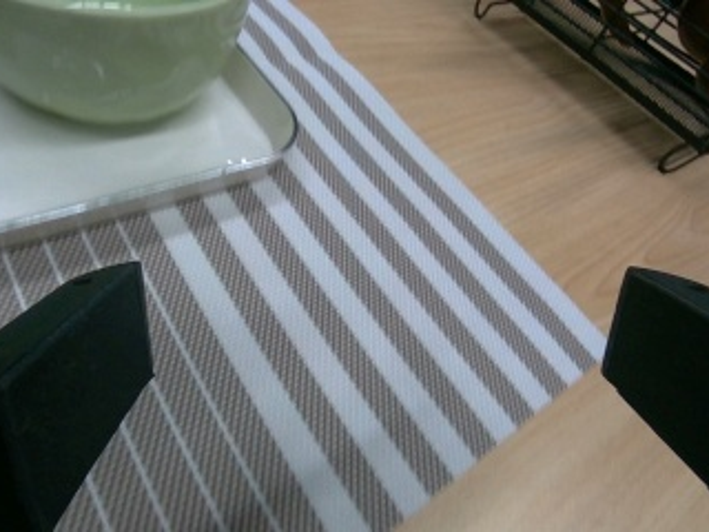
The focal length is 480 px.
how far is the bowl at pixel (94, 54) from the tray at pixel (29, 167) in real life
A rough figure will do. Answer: 0.06 m
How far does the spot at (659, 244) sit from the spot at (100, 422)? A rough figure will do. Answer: 0.29 m
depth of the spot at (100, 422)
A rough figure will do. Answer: 0.07 m
